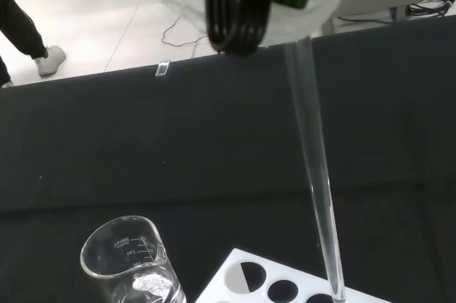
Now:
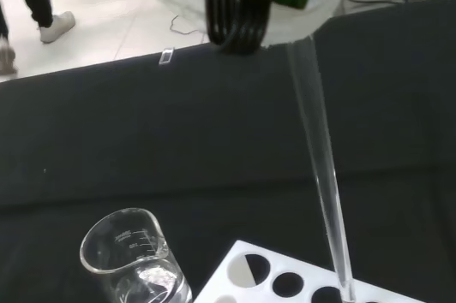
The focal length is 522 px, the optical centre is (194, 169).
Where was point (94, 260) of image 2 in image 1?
[94, 265]
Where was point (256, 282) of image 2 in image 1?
[251, 290]
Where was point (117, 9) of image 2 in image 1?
[109, 20]
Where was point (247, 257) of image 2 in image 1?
[242, 265]
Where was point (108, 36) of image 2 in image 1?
[100, 46]
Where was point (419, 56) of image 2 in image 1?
[407, 76]
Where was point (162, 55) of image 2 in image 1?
[158, 67]
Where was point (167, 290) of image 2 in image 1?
[163, 297]
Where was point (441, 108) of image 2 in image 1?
[427, 126]
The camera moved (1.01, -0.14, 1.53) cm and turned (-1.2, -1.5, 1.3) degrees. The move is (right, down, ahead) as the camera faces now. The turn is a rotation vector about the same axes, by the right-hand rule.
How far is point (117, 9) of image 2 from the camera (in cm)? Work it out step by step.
Same point in image 1: (109, 20)
Lens distortion: small
Without the rotation = (109, 20) rotated by (1.2, 1.5, -1.3) degrees = (119, 11)
Disparity in x = 119 − 117 = 2 px, too small to triangulate
Estimated depth ≈ 318.0 cm
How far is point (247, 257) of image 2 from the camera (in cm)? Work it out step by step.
Same point in image 1: (242, 265)
Lens distortion: small
Without the rotation = (242, 265) rotated by (1.2, 1.5, -1.3) degrees = (258, 253)
Disparity in x = 258 − 247 = 11 px
Pixels from centre = 258 − 194 = 64 px
Depth = (focal length × move right − pixels from centre × move ahead) ÷ disparity = (522 × 1.01 − 64 × 1.53) ÷ 11 = (527.22 − 97.92) ÷ 11 = 429.3 ÷ 11 = 39.0 cm
